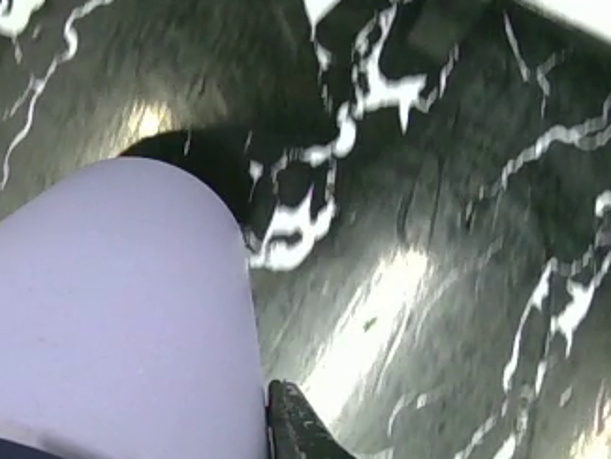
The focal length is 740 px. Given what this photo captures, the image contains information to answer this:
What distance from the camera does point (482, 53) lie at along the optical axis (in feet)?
0.712

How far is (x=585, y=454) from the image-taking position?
24.5 cm

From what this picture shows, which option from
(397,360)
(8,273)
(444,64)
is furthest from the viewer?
(397,360)

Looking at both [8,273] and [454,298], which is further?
[454,298]

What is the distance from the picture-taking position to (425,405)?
0.794 ft

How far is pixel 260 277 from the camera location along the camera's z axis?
0.233 metres

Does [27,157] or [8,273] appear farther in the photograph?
[27,157]

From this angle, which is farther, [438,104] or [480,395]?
[480,395]

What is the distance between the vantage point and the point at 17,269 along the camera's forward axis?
100mm

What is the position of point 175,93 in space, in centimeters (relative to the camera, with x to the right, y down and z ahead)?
(-3.9, -4.0, 22.1)

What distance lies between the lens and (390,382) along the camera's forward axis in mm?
241

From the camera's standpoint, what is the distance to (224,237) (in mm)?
174

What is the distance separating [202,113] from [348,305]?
0.246 ft

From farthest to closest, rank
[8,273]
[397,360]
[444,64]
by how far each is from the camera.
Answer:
[397,360], [444,64], [8,273]

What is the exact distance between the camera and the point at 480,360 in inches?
9.37

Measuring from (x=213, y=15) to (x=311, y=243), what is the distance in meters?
0.073

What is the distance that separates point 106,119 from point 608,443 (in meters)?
0.193

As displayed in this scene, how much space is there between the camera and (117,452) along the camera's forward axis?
0.071 metres

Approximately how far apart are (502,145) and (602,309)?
6.1 centimetres

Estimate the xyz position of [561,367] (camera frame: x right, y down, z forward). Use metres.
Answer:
(0.082, 0.045, 0.238)

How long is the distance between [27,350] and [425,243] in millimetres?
165

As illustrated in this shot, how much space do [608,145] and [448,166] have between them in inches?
1.82

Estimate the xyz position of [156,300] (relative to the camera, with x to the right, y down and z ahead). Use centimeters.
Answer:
(-2.2, 1.0, 10.7)
